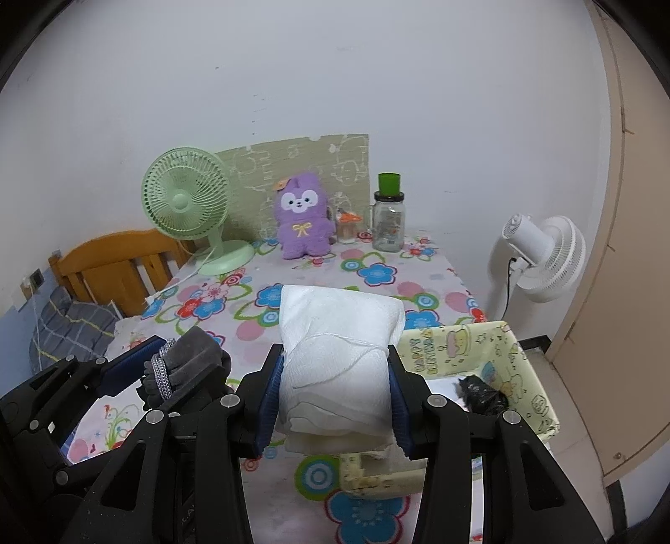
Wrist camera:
Someone faces the lens and wants the white fan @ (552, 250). Starting from the purple plush toy, which way should they reach, their right or left?
left
If this photo were rotated 90 degrees clockwise, would the white fan end up nearer the bottom or top?
bottom
